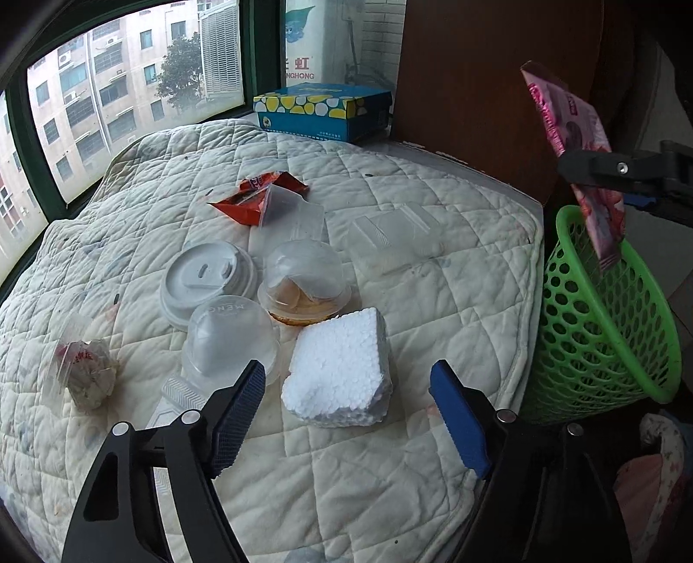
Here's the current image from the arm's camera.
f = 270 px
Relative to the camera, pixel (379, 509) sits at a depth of 11.6 cm.
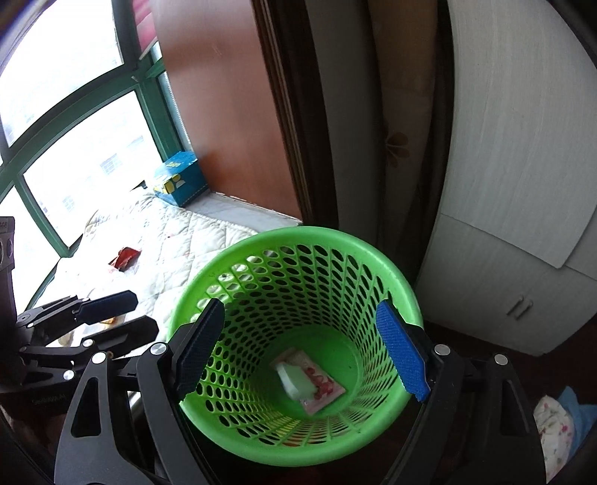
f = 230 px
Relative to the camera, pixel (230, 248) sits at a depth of 29.4 cm.
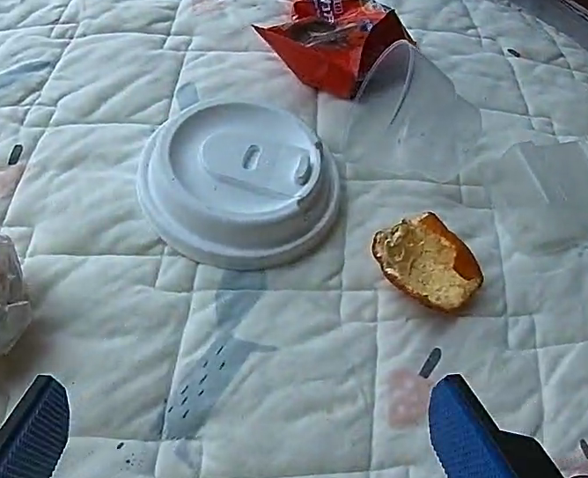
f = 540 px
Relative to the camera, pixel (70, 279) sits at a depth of 21.1 cm.
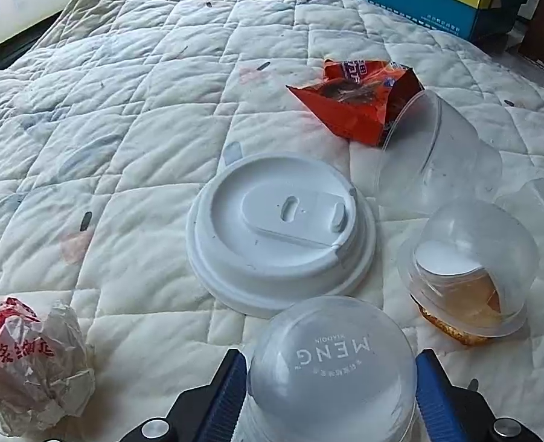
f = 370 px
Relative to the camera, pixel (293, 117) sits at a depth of 24.2 cm.
